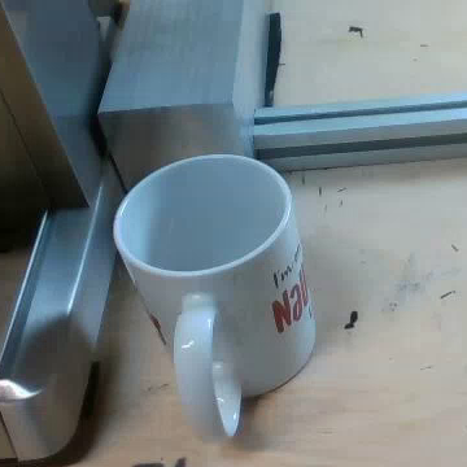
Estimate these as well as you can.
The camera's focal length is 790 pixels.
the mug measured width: 8 cm
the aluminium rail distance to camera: 50 cm
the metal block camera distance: 45 cm
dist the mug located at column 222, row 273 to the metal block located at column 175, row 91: 16 cm
